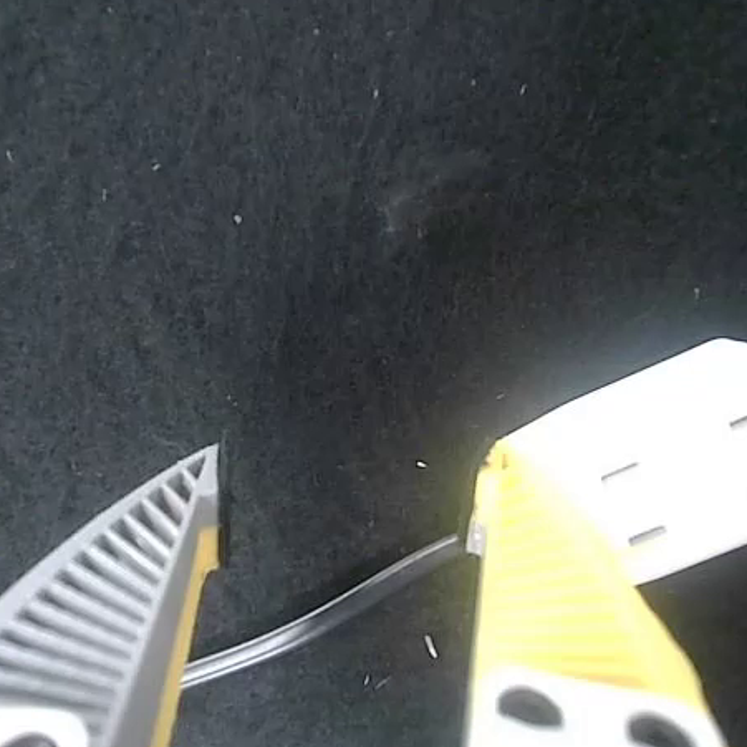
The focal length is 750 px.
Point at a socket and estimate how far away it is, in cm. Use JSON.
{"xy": [696, 448], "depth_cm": 12.4}
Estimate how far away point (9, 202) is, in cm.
14.3
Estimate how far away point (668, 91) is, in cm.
13.8
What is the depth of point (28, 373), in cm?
14.6
